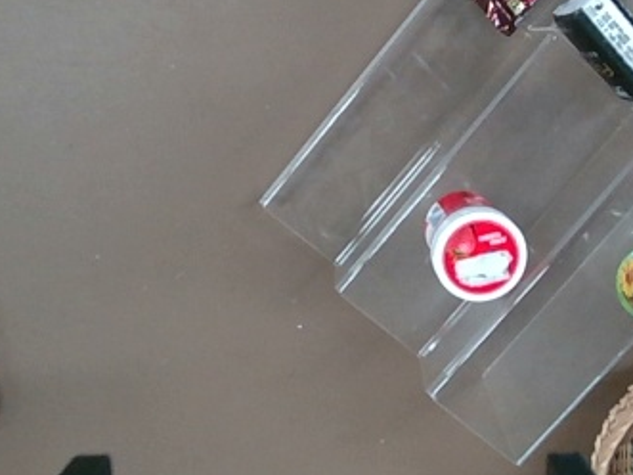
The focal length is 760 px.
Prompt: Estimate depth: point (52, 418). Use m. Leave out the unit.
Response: 0.667

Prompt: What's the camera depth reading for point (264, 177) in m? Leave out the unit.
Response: 0.610

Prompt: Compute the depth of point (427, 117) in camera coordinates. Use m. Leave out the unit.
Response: 0.589

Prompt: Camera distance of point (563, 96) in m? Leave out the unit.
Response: 0.577

